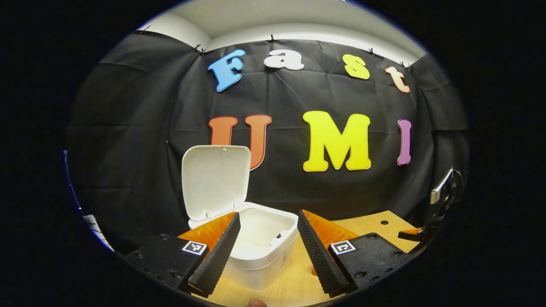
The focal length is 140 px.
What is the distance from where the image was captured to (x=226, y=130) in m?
0.609

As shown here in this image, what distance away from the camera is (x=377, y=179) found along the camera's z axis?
0.551 meters

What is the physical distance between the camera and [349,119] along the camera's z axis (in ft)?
1.793

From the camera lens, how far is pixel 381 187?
1.818 ft

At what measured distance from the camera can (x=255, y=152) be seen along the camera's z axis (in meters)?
0.599

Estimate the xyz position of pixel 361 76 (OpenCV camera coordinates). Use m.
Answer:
(0.533, -0.546, 0.538)

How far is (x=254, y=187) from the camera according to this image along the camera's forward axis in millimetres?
604

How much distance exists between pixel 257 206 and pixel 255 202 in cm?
28.6

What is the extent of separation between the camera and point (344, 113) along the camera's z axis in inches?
21.83

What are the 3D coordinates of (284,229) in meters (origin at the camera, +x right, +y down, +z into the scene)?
(0.032, 0.206, 0.297)

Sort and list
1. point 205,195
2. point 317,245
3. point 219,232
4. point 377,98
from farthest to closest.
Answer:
point 377,98, point 205,195, point 219,232, point 317,245

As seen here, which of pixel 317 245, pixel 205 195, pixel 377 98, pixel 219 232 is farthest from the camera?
pixel 377 98

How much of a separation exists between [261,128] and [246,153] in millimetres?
289

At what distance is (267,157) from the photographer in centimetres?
59.5

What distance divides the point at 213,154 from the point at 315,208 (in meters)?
0.548

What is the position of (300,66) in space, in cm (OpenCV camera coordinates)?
(15.5, -55.9, 57.4)

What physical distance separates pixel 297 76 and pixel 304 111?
24.0cm

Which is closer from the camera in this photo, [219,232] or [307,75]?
[219,232]

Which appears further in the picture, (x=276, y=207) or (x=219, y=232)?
(x=276, y=207)

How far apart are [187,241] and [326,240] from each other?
97 mm

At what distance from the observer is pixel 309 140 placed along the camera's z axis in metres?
0.571

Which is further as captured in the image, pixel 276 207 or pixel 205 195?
pixel 276 207

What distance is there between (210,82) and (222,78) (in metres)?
0.081
